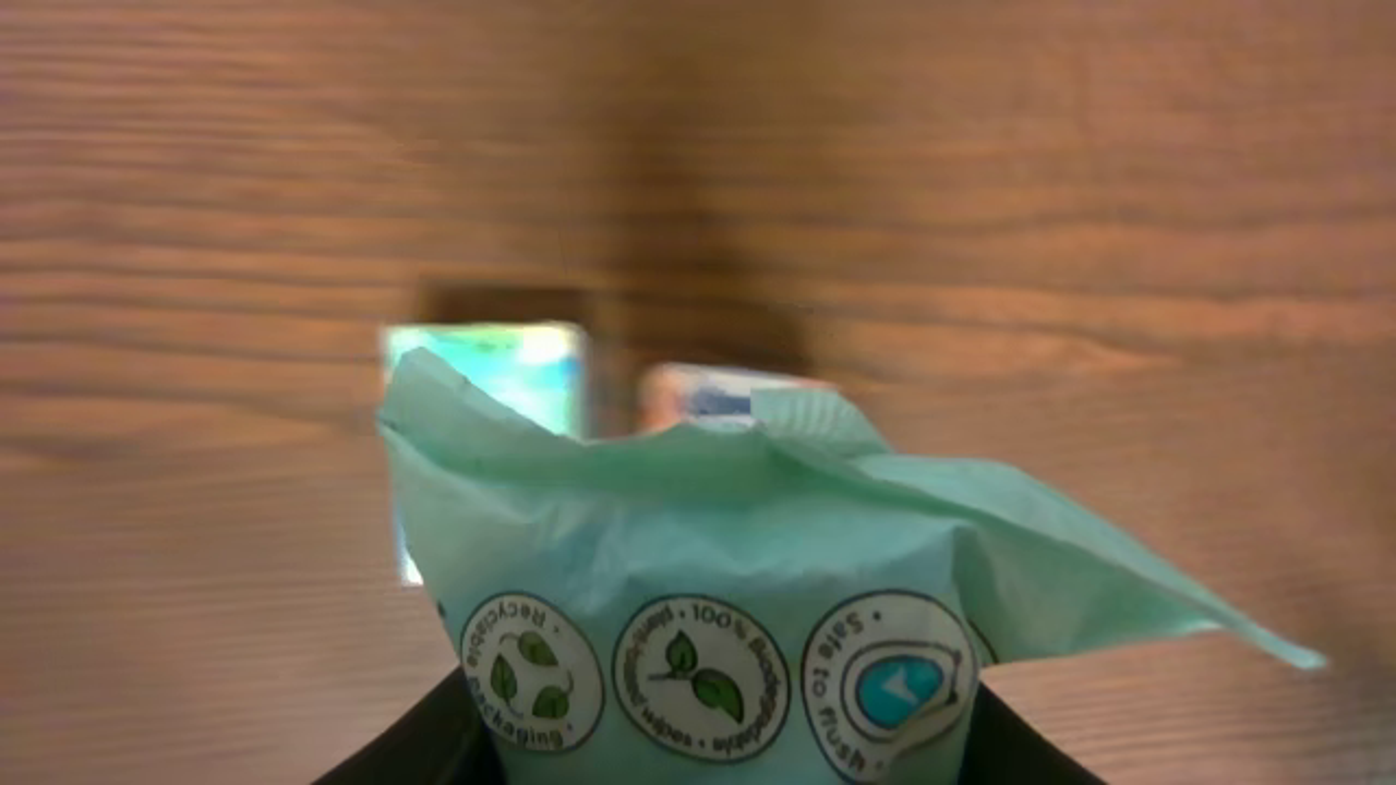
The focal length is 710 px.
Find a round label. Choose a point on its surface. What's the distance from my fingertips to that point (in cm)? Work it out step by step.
Where the fingertips would meet: pixel (696, 644), depth ~ 9.5 cm
Round label: pixel (701, 672), depth ~ 6.0 cm
Ahead = object depth - fingertip depth = 6.0 - 9.5 = -3.5 cm
Right of the fingertips ~ 0.1 cm
Down from the fingertips ~ -1.0 cm
Total distance = sqrt(ahead**2 + right**2 + down**2) = sqrt((-3.5)**2 + 0.1**2 + (-1.0)**2) = 3.6 cm
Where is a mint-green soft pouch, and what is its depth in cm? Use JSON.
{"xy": [733, 598], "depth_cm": 5.9}
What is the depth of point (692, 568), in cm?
6.1
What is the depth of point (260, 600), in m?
0.22
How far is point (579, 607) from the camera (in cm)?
6.3
